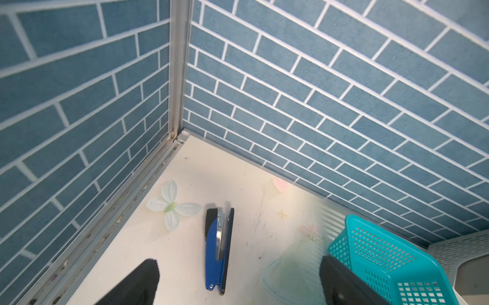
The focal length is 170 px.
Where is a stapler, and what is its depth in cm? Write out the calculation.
Location: (216, 262)
Endpoints: (205, 249), (229, 251)
Span in pixels = √((229 − 205)² + (251 − 249)²) = 24 px
Actual span ≈ 4.7 cm
Distance = focal length × actual span ÷ span in pixels = 170 × 4.7 ÷ 24 = 33.3 cm
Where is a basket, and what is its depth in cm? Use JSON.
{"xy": [401, 272], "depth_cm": 43.4}
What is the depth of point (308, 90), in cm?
39.2
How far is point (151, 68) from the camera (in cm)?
35.8
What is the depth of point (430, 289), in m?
0.38
